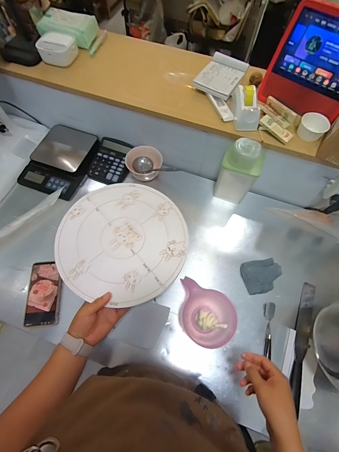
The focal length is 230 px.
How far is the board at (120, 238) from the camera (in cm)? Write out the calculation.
Edge pixels: (54, 245), (188, 245)
True size ≈ 30.3 cm
Size in pixels = 188 − 54 = 134 px
Distance = focal length × true size / size in pixels = 230 × 30.3 / 134 = 52.0 cm
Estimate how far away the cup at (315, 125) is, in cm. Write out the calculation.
Edge pixels: (297, 127), (330, 127)
True size ≈ 7.9 cm
Size in pixels = 330 − 297 = 33 px
Distance = focal length × true size / size in pixels = 230 × 7.9 / 33 = 55.1 cm
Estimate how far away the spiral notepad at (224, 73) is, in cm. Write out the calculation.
Edge pixels: (232, 57), (207, 93)
True size ≈ 12.3 cm
Size in pixels = √((232 − 207)² + (93 − 57)²) = 44 px
Distance = focal length × true size / size in pixels = 230 × 12.3 / 44 = 64.3 cm
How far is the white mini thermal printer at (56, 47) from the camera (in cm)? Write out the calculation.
Edge pixels: (36, 48), (78, 48)
True size ≈ 12.4 cm
Size in pixels = 78 − 36 = 42 px
Distance = focal length × true size / size in pixels = 230 × 12.4 / 42 = 67.9 cm
